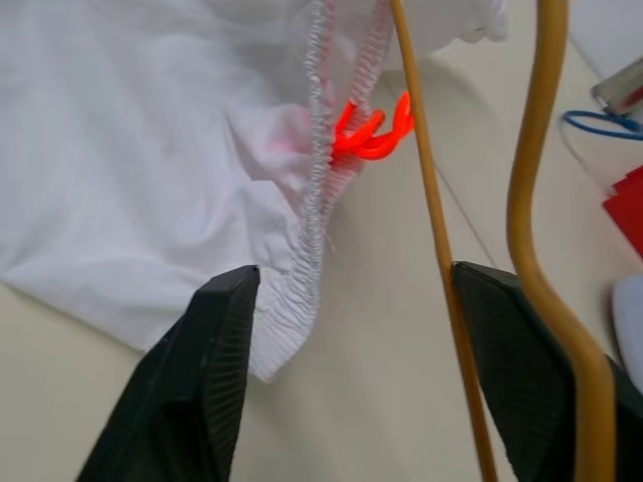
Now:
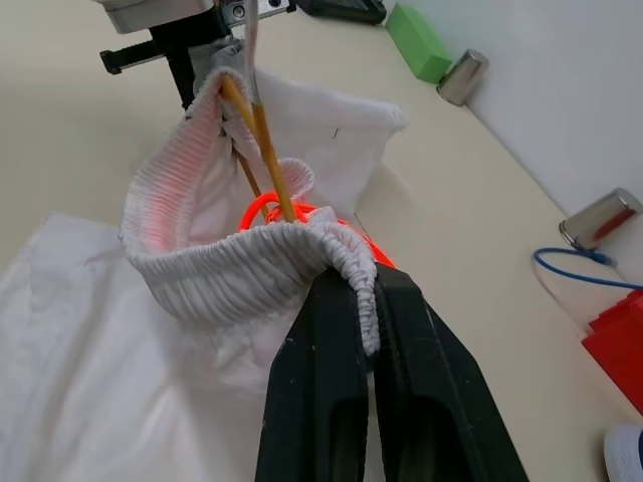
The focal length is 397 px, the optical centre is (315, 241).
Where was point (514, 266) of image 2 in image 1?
hidden
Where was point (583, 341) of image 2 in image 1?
[603, 203]
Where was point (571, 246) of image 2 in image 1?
[602, 111]
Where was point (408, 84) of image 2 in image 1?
out of view
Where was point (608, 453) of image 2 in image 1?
[616, 296]
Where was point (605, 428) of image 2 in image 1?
[615, 279]
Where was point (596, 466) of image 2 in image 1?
[601, 309]
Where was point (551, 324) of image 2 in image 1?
[572, 184]
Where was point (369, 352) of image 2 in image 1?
on the gripper
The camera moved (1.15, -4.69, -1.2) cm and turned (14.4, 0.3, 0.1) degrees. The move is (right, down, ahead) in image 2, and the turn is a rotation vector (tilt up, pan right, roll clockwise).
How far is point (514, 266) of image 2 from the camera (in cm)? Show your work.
Same point in image 1: hidden, so can't triangulate
Depth by eye ~ 46.2 cm
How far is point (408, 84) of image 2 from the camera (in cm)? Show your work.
Same point in image 1: out of view, so can't triangulate
Depth by eye ~ 68.3 cm
